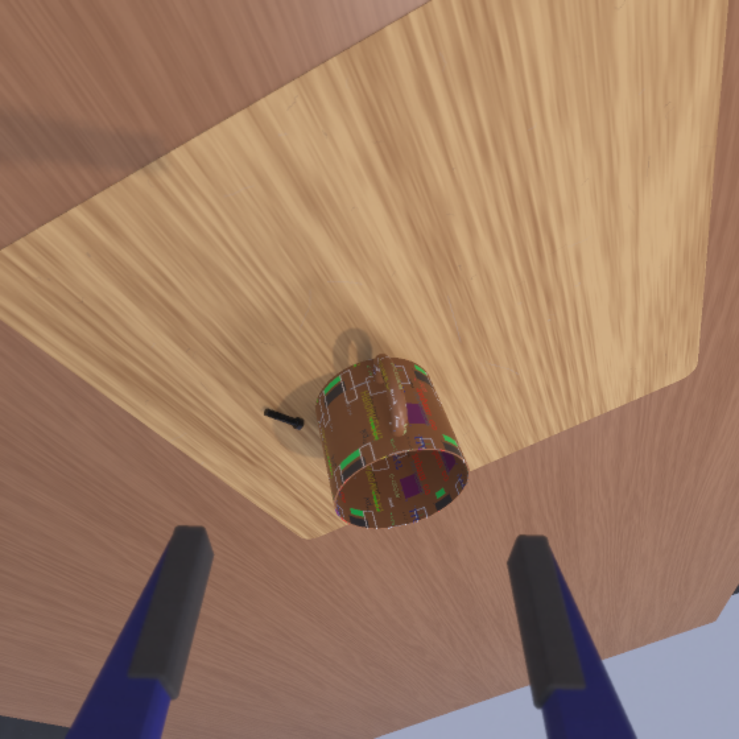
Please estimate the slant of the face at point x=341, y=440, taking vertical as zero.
Approximately 0 degrees.
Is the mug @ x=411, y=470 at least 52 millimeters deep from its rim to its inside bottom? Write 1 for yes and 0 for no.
1
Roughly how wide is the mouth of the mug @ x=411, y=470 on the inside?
Approximately 91 millimeters.
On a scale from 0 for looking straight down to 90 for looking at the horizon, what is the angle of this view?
Approximately 47 degrees.
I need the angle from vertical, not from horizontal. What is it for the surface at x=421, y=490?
Approximately 0 degrees.
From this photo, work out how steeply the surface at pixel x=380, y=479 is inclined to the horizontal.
Approximately 90 degrees.
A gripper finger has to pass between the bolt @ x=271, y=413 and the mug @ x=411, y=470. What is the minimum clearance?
Approximately 10 millimeters.
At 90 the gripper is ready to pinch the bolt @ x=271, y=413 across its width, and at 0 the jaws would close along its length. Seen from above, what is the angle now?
Approximately 40 degrees.
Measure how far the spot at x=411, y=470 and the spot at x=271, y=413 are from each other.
Approximately 117 millimeters.
